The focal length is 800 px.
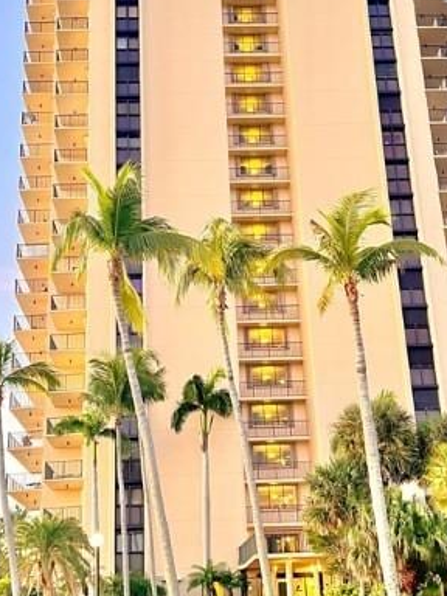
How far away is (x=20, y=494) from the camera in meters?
61.3

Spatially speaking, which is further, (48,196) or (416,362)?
(48,196)

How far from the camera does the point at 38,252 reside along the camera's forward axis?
6511 centimetres

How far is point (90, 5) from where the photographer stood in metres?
61.9

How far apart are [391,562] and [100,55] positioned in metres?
49.7

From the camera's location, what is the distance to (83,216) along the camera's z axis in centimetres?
2309

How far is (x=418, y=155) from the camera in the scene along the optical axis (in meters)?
58.6

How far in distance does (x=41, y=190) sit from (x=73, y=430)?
28.8m

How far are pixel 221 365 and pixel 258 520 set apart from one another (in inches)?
1018

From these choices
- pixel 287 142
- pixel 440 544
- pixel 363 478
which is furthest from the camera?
pixel 287 142

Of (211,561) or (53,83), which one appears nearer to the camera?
(211,561)

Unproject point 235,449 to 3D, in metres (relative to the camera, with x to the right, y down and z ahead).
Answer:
(0.73, 9.73, 52.27)

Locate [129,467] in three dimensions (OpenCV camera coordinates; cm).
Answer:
(-606, 1091, 5201)

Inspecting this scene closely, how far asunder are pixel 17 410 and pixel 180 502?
17.2 meters

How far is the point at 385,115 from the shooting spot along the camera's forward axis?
197ft

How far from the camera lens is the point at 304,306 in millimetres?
55140

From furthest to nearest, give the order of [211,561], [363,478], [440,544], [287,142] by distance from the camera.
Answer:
1. [287,142]
2. [211,561]
3. [363,478]
4. [440,544]

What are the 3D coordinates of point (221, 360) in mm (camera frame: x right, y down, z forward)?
(-174, 4175, 53983)

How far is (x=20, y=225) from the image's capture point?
65.4 meters

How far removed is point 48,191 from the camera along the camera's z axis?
6721 centimetres

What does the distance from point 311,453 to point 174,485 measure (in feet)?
29.1

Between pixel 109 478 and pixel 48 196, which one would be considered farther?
pixel 48 196

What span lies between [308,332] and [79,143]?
2423cm
